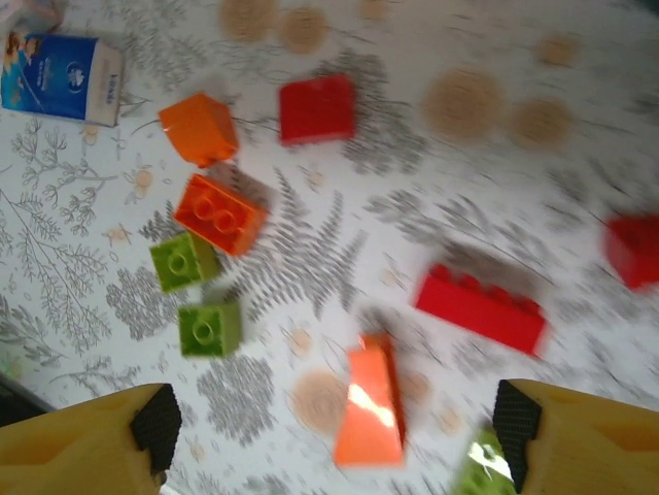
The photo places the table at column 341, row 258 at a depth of 243 millimetres.
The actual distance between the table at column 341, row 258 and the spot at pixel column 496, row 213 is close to 91 millimetres.
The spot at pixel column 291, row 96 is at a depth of 228 millimetres.
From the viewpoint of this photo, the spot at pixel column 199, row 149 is 243 millimetres away.
